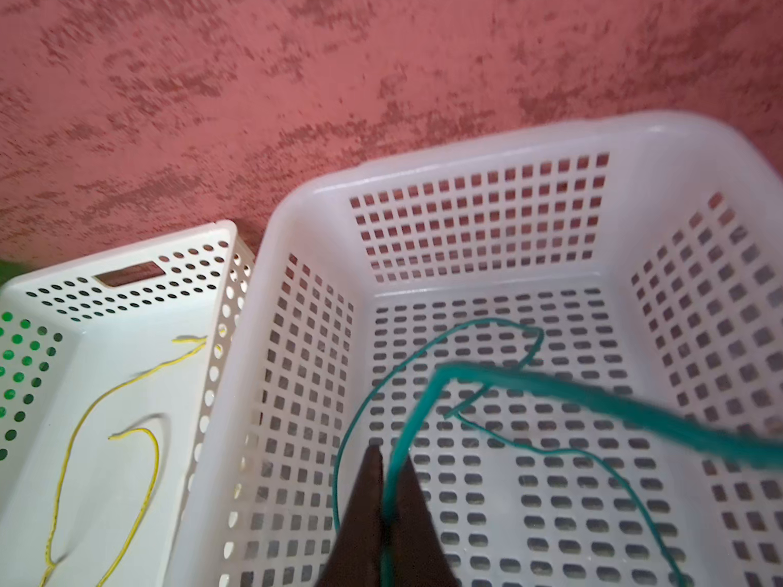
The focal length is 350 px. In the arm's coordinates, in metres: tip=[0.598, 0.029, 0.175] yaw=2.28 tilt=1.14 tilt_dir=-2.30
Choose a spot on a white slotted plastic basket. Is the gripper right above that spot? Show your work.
White slotted plastic basket: at (625, 233)
Going straight down, the gripper lands at: (382, 469)
Offset right in the picture ≈ 0.138 m
Offset up in the picture ≈ 0.140 m
Picture right, in the arm's axes = (cos(yaw), sin(yaw)) = (cos(2.28), sin(2.28)) = (-0.651, 0.759)
Picture up, in the arm's axes = (-sin(yaw), cos(yaw)) = (-0.759, -0.651)
Move = offset right × picture right + offset up × picture up = 0.138 × (-0.651, 0.759) + 0.140 × (-0.759, -0.651) = (-0.196, 0.014) m
Goal = tip + move = (0.598, 0.029) + (-0.196, 0.014) = (0.402, 0.043) m
Distance to move = √((-0.196)² + 0.014²) = 0.196 m
Lined up (within 0.02 m)? 0.196 ≥ 0.02, so no
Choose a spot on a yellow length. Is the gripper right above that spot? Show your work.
Yellow length: at (51, 566)
Going straight down, the gripper lands at: (382, 469)
Offset right in the picture ≈ -0.292 m
Offset up in the picture ≈ -0.024 m
Picture right, in the arm's axes = (cos(yaw), sin(yaw)) = (cos(2.28), sin(2.28)) = (-0.651, 0.759)
Picture up, in the arm's axes = (-sin(yaw), cos(yaw)) = (-0.759, -0.651)
Move = offset right × picture right + offset up × picture up = -0.292 × (-0.651, 0.759) + (-0.024) × (-0.759, -0.651) = (0.208, -0.206) m
Goal = tip + move = (0.598, 0.029) + (0.208, -0.206) = (0.806, -0.177) m
Distance to move = √(0.208² + (-0.206)²) = 0.293 m
Lined up (within 0.02 m)? 0.293 ≥ 0.02, so no
